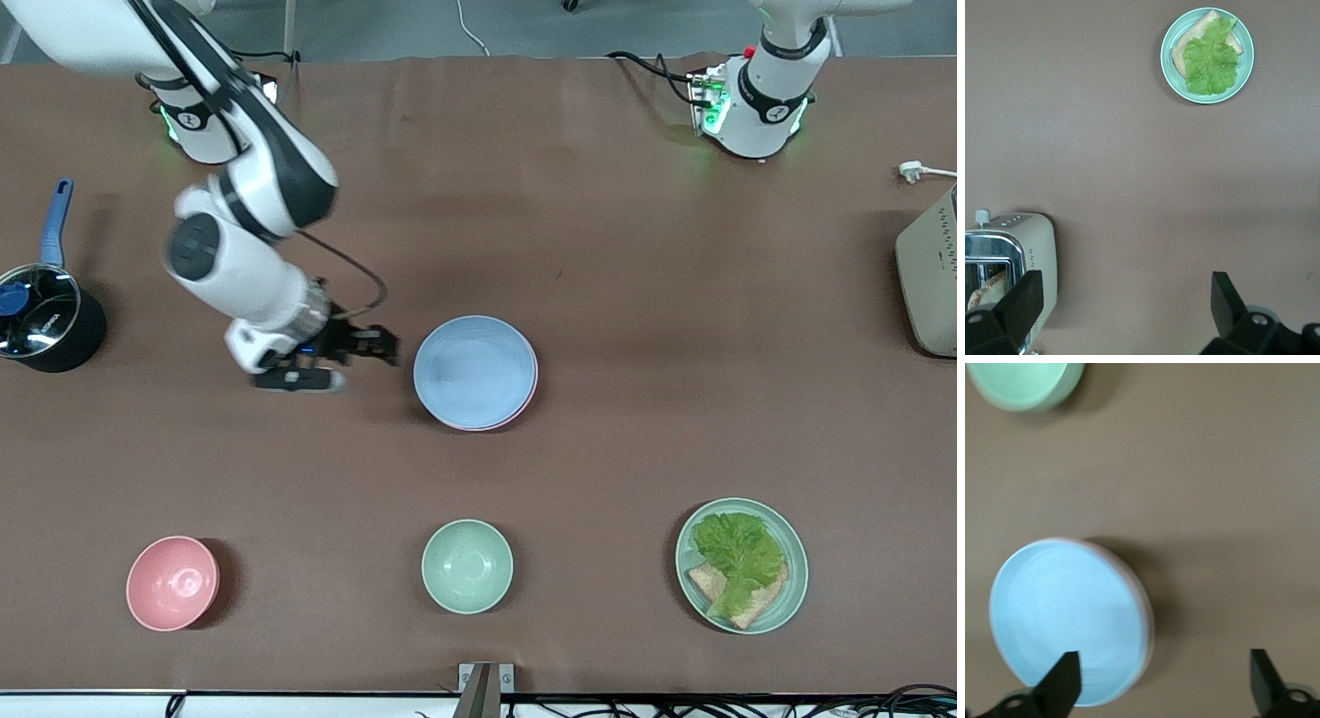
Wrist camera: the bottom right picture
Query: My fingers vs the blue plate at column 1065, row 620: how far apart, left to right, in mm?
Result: 128 mm to the left.
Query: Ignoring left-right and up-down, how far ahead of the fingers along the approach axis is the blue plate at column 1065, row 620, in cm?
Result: Approx. 17.8 cm.
